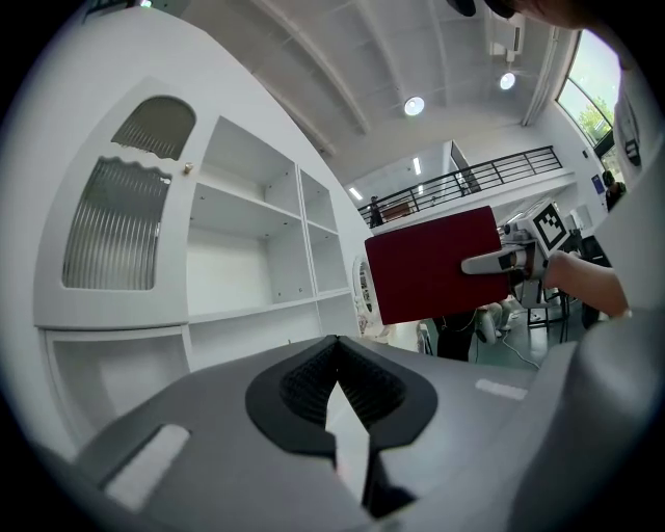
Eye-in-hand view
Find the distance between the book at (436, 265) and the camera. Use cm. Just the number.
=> 21.7
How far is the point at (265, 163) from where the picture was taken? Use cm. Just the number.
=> 60.4
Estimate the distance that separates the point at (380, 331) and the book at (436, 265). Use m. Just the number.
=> 1.192
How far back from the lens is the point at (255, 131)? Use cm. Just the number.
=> 77.4
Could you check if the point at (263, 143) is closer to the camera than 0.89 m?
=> Yes
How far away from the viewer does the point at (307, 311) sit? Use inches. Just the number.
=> 33.2
